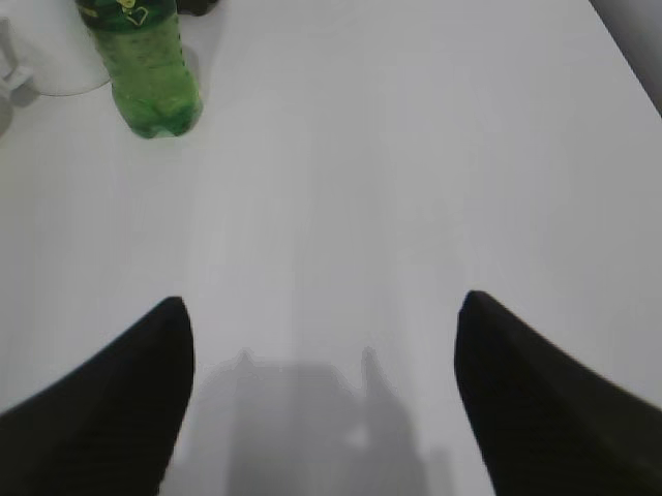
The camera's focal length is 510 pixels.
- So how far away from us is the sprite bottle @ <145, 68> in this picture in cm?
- 30.6 cm.
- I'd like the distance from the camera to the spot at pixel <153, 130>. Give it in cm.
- 34.7 cm.
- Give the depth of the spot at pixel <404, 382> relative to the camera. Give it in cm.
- 25.3 cm.
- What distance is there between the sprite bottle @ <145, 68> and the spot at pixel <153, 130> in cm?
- 5.1 cm.
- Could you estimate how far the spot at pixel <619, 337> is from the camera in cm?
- 26.8 cm.
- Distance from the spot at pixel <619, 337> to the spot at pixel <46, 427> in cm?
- 27.5 cm.
